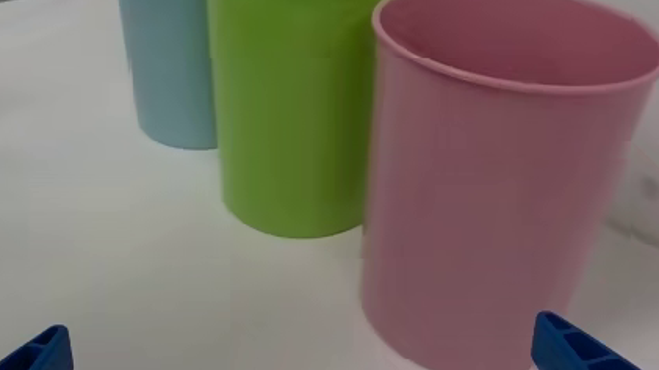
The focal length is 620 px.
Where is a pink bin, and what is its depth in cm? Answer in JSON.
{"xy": [493, 152], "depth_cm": 31.6}
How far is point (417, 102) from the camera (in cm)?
32.9
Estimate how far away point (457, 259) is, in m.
0.363
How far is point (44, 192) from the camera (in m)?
0.580
